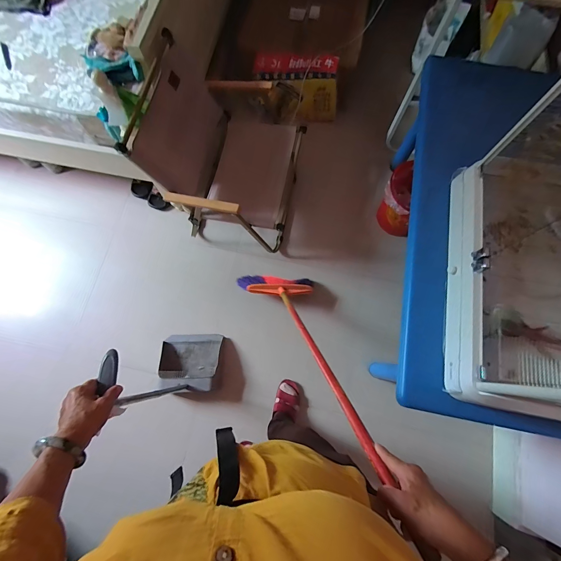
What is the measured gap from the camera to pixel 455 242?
32.58 inches

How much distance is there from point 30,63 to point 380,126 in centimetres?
162.9

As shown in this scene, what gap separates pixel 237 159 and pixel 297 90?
45.8cm

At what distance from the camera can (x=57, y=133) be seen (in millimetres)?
1074

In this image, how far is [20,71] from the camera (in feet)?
3.226

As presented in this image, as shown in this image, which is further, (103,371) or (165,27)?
(165,27)

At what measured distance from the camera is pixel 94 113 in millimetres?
963

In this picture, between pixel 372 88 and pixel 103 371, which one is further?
pixel 372 88

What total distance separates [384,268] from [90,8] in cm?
147.2

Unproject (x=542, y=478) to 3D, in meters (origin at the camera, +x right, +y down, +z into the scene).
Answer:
(0.894, 0.675, 1.008)

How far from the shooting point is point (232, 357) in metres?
1.293

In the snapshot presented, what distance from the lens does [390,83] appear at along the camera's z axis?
162.9cm

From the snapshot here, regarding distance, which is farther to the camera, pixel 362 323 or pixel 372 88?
pixel 372 88

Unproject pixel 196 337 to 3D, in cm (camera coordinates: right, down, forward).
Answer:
(-37.2, 25.3, 131.2)

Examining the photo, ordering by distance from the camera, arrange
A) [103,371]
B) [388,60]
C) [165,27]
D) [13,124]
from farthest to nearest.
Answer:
[388,60] > [13,124] > [165,27] > [103,371]

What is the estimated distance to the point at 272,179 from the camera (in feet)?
3.968

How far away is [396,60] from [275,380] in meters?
1.736

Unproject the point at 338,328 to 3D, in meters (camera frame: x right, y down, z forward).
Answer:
(0.266, 0.221, 1.365)

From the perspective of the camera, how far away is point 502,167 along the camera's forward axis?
80.3 centimetres

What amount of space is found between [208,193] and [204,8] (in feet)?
2.262

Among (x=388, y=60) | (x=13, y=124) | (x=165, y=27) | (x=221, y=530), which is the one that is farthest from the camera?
(x=388, y=60)

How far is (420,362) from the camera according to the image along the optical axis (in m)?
0.783

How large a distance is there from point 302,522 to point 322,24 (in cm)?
186.4
